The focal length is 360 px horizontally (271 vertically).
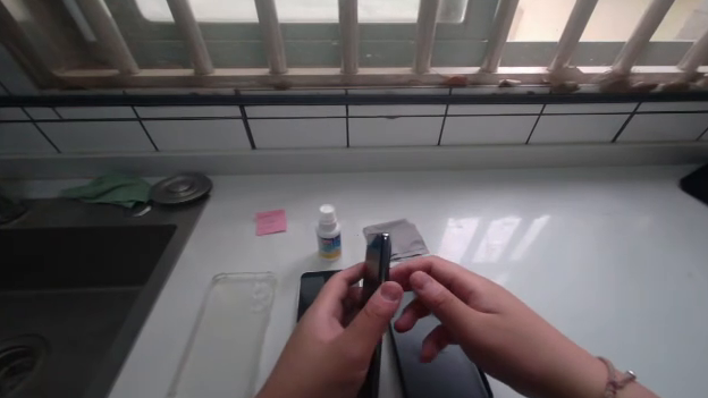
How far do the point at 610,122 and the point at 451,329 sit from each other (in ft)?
1.747

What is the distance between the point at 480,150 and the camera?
0.597 meters

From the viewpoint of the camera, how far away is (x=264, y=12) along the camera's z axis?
1.300 feet

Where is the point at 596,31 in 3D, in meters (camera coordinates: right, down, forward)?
(1.186, -1.068, 1.534)

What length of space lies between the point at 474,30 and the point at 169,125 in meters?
0.516

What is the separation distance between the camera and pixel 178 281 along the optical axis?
0.467 meters

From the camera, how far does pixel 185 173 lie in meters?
0.615

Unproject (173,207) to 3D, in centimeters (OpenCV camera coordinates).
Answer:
(-26.9, 1.3, 57.5)

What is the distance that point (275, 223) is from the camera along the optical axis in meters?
0.528

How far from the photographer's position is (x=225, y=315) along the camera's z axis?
437mm

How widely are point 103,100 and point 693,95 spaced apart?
0.870 m

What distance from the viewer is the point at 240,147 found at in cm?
58.3

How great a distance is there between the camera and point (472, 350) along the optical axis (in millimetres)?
284

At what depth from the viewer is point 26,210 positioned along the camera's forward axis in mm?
556

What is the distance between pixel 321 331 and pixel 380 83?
385mm

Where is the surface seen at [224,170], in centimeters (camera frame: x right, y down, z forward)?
(-21.5, -6.5, 62.0)
